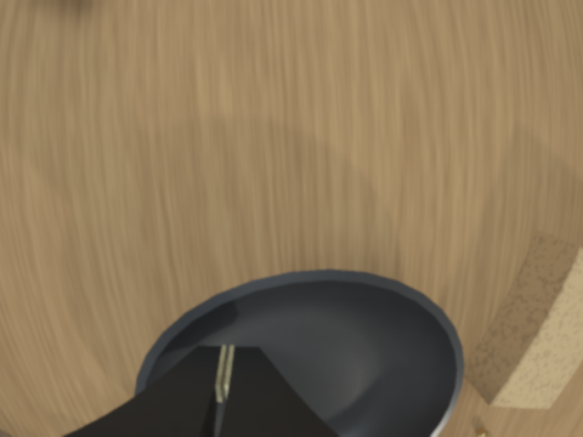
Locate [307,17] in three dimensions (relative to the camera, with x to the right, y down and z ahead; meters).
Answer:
(0.005, -0.060, 0.089)

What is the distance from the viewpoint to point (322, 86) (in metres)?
0.094

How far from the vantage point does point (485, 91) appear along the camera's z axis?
100 mm

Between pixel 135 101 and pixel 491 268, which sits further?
pixel 491 268

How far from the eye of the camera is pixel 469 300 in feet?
0.389

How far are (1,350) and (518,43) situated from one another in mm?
244

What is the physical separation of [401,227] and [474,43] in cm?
7.1

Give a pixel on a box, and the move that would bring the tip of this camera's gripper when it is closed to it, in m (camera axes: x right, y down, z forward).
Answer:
[542,325], offset (0.111, -0.001, 0.002)

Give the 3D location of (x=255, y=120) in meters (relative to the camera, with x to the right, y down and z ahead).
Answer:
(-0.010, -0.028, 0.095)

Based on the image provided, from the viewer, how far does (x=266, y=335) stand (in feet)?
0.348

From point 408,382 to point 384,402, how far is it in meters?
0.014

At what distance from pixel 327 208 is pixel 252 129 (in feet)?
0.107

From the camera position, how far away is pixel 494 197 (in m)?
0.110

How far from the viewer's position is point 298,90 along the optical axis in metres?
0.094

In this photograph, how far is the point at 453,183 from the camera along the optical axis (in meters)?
0.106

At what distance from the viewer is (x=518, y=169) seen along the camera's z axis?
109 millimetres

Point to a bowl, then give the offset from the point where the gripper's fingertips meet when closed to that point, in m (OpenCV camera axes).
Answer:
(334, 347), offset (0.034, 0.004, 0.015)
